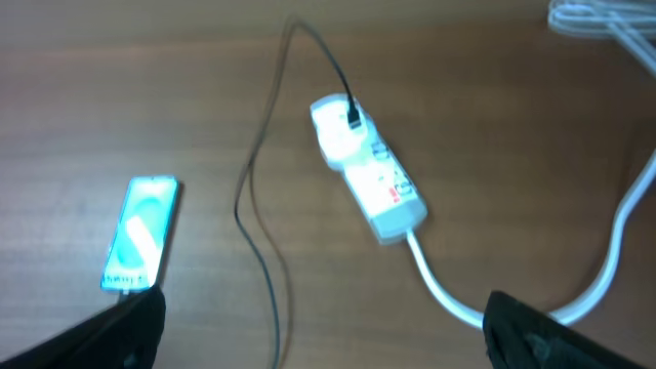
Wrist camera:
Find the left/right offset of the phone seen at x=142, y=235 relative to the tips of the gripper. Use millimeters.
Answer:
Should be 228mm to the left.
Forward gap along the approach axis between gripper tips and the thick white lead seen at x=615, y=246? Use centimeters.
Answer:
Roughly 23.1cm.
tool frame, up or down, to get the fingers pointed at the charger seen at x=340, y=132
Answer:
Shift down.
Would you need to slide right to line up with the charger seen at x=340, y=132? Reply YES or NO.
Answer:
YES.
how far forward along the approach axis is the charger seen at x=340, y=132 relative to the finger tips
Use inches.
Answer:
12.4in in the pointing direction.
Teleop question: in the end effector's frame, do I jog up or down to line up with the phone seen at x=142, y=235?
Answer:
The gripper should go down.
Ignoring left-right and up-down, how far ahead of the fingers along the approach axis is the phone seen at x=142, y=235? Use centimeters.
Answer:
27.4cm or so.
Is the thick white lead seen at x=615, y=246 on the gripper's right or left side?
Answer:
Right, that's it.
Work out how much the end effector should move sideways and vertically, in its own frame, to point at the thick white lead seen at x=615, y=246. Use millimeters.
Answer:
Shift 318mm to the right and 141mm down.
